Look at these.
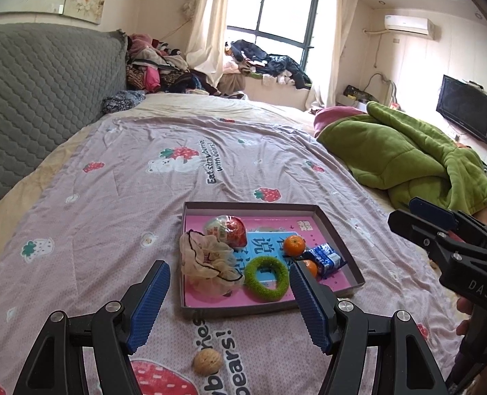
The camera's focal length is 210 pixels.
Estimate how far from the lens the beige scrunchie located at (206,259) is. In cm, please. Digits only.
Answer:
29.1
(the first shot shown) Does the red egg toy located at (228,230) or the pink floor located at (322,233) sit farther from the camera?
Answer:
pink floor
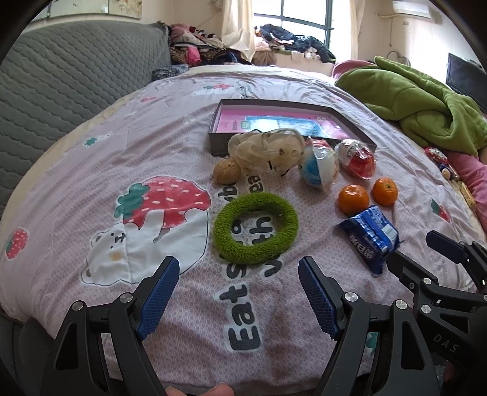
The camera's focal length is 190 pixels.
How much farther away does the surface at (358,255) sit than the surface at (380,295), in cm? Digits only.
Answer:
3.7
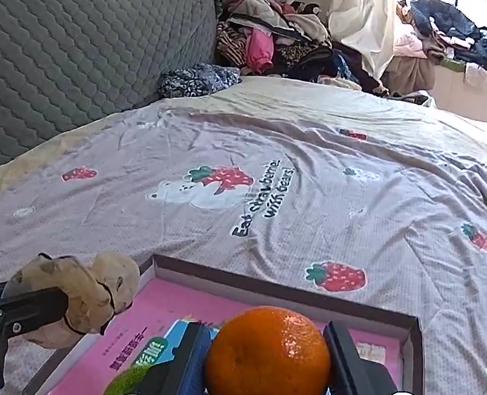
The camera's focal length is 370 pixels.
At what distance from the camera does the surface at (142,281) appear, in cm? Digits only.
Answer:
39.8
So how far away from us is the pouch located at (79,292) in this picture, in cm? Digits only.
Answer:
16.9
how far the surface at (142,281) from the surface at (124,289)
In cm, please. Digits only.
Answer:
21.6
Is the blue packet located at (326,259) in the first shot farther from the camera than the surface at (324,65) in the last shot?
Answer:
No.
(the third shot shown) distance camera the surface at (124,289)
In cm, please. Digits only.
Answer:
19.2
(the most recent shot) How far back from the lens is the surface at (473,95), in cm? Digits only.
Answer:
227.8
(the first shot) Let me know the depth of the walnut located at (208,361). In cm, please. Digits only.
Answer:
18.1
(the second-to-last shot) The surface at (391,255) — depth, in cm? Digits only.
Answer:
11.2
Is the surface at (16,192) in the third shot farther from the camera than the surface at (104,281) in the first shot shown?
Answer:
Yes.
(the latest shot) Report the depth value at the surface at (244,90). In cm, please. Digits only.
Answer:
139.5
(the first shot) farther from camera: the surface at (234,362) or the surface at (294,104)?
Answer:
surface at (294,104)
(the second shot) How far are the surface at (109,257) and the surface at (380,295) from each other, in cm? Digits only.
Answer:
26.2
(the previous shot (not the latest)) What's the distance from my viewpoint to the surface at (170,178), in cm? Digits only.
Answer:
22.8
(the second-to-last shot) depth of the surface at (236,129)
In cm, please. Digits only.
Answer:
33.6
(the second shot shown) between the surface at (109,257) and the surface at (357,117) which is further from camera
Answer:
surface at (357,117)
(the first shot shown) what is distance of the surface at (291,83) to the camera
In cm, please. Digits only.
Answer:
257.1
